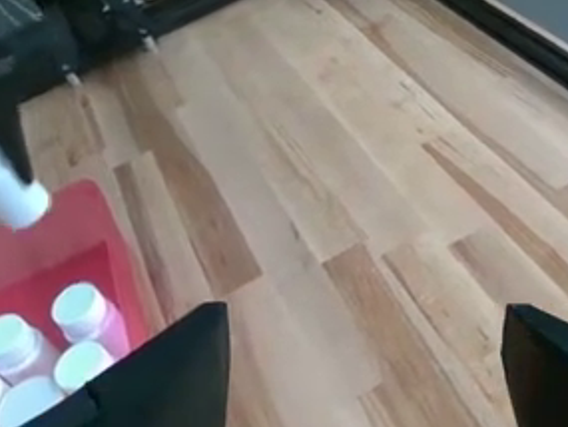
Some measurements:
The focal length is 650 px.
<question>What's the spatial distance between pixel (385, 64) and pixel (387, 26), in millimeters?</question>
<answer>73</answer>
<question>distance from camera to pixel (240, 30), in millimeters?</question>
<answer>809</answer>
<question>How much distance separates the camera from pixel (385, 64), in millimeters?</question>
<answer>674</answer>
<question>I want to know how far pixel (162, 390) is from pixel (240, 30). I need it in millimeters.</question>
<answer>776</answer>
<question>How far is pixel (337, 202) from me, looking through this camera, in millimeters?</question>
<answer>560</answer>
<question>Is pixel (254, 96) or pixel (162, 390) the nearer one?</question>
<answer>pixel (162, 390)</answer>
